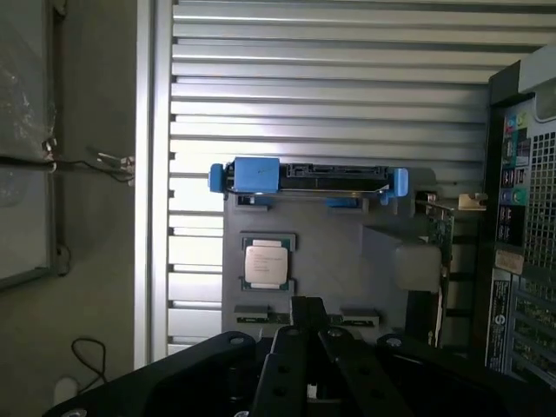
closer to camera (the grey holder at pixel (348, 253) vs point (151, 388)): point (151, 388)
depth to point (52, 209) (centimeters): 109.9
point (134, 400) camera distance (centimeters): 7.5
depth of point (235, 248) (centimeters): 35.6
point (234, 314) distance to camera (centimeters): 34.9
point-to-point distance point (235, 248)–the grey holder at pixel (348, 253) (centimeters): 11.7
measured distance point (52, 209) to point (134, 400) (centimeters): 123.9
